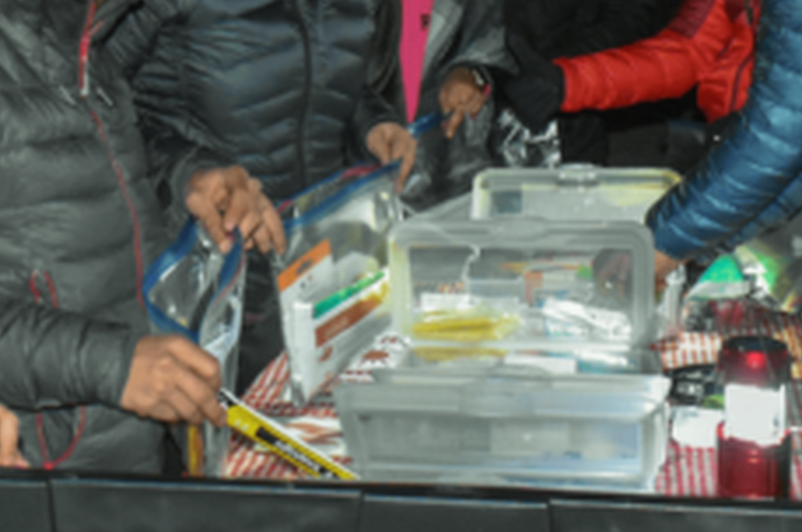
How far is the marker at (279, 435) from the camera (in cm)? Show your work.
Edge pixels: (220, 398), (355, 478)
True size across the line of sight: about 23.4 cm
Apparent size = sqrt((355 - 220)^2 + (478 - 398)^2) = 157 px
Focal length: about 1490 px
Depth = focal length * true size / apparent size = 1490 * 23.4 / 157 = 222.1 cm
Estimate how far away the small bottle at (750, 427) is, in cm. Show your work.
Edge pixels: (754, 334), (754, 499)
True size across the line of sight: about 26.0 cm
Apparent size = 499 - 334 = 165 px
Depth = focal length * true size / apparent size = 1490 * 26.0 / 165 = 234.8 cm
